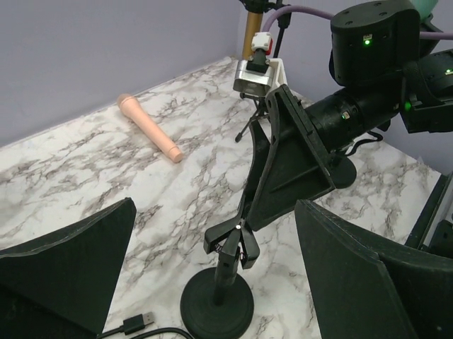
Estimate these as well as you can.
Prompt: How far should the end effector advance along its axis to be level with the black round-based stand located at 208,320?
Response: ~7 mm

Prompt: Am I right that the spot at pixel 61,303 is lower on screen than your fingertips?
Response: yes

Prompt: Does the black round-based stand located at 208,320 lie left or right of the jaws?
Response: left

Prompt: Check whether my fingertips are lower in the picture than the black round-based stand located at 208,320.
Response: no

